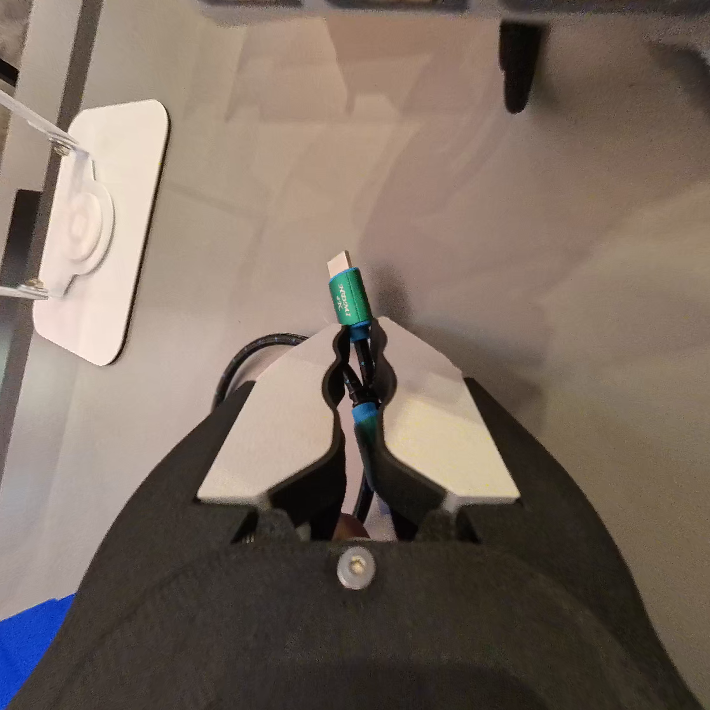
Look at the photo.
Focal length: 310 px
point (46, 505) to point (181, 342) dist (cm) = 24
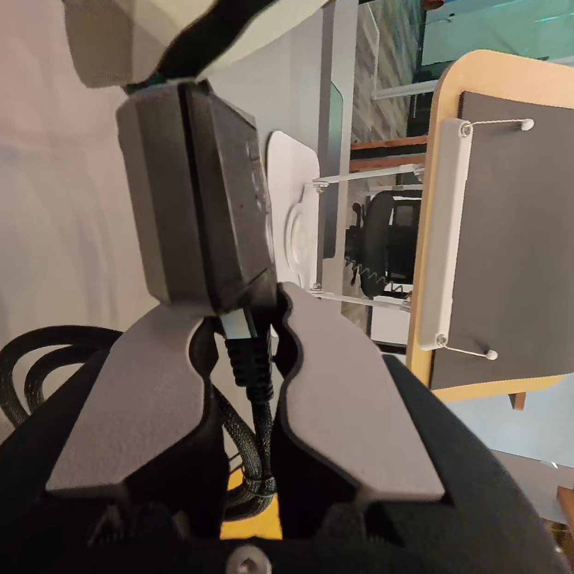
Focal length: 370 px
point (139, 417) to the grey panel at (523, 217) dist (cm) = 45
